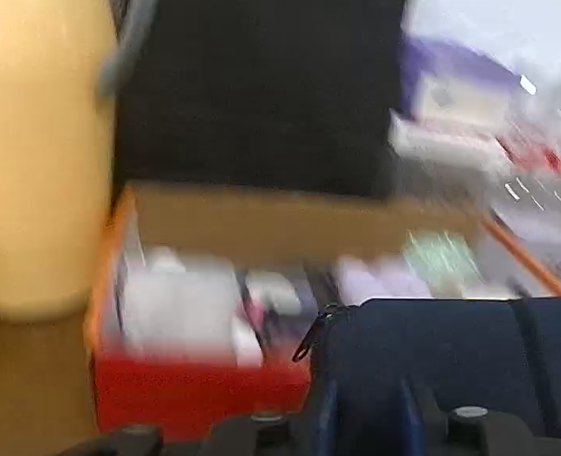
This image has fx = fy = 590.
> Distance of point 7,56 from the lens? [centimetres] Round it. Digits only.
34
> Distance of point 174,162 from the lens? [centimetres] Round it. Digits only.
53
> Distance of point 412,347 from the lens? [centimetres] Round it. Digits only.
17
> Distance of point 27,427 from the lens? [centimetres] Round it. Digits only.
30
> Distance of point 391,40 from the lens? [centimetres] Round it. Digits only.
48
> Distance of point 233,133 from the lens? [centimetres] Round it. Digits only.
52
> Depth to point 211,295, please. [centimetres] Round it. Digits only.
32
